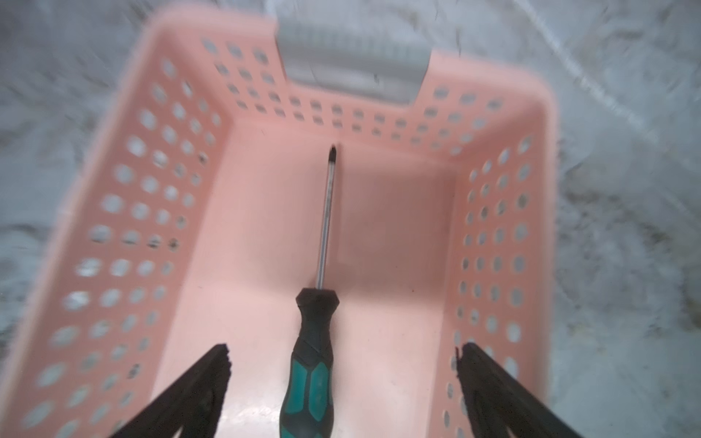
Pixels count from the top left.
<question>Could you estimate how far the bin near [125, 212] is from the camera?</question>
<answer>128mm</answer>
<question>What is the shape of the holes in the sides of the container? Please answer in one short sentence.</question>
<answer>The holes are round.</answer>
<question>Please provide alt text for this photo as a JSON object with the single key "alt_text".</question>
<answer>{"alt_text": "A screwdriver with a black and green handle lies in a pink perforated plastic basket on a marbled surface, with two dark gripper fingers at the lower edge."}</answer>
<question>How far does the camera sit from point [443, 381]?</question>
<answer>162mm</answer>
<question>Point [507, 400] or point [314, 418]: which one is nearer the camera?</question>
<answer>point [507, 400]</answer>
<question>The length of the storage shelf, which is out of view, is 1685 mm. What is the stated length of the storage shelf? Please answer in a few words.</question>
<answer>1685 mm</answer>
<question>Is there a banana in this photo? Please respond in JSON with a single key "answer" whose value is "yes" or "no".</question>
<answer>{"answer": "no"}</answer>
